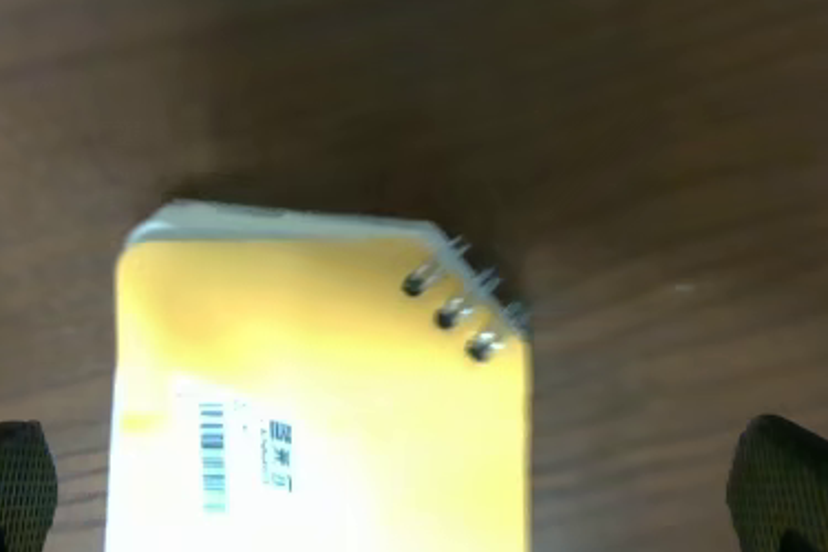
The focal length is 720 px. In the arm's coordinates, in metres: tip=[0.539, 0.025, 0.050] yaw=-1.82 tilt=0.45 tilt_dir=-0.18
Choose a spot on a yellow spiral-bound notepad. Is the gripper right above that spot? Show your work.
Yellow spiral-bound notepad: pixel (321, 440)
Going straight down, the gripper lands at: (393, 407)
Offset right in the image ≈ -0.014 m
Offset up in the image ≈ -0.007 m
Image right, in the arm's axes = (cos(yaw), sin(yaw)) = (cos(-1.82), sin(-1.82)) = (-0.247, -0.969)
Image up, in the arm's axes = (-sin(yaw), cos(yaw)) = (0.969, -0.247)
Move = offset right * image right + offset up * image up = -0.014 * (-0.247, -0.969) + (-0.007) * (0.969, -0.247) = (-0.003, 0.015) m
Target = tip + move = (0.539, 0.025) + (-0.003, 0.015) = (0.536, 0.040) m
Distance to move = sqrt((-0.003)^2 + 0.015^2) = 0.015 m
Lined up (within 0.02 m)? 0.015 < 0.02, so yes
